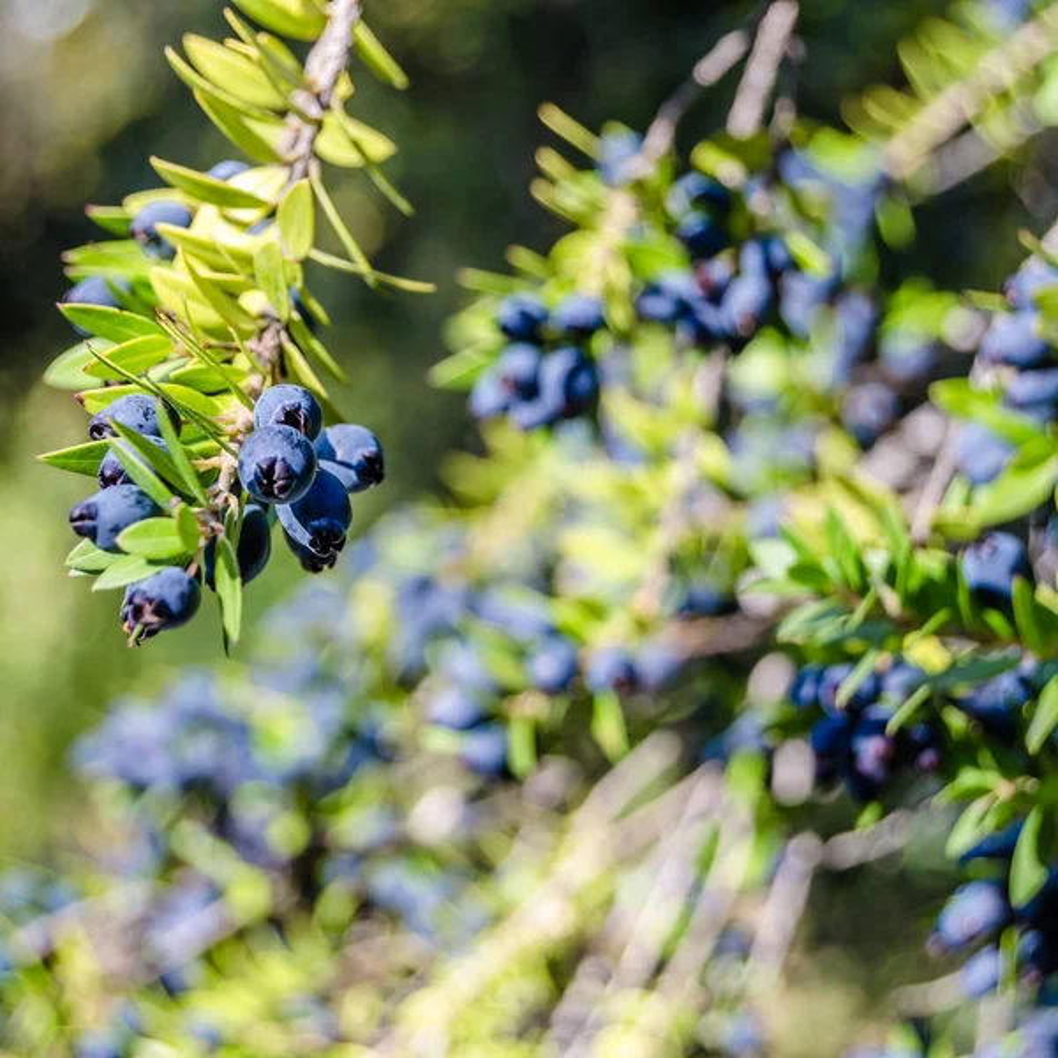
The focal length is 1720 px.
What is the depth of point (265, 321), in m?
0.209
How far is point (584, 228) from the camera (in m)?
0.276
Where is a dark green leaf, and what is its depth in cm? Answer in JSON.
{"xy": [78, 457], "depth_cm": 18.7}
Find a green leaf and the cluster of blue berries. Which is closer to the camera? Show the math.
Green leaf: at (378, 275), depth ≈ 21.6 cm
Cluster of blue berries: at (270, 484), depth ≈ 17.7 cm
Depths: 17.7 < 21.6
Answer: cluster of blue berries
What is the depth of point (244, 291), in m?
0.214
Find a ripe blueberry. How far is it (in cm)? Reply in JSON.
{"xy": [320, 517], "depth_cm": 18.6}
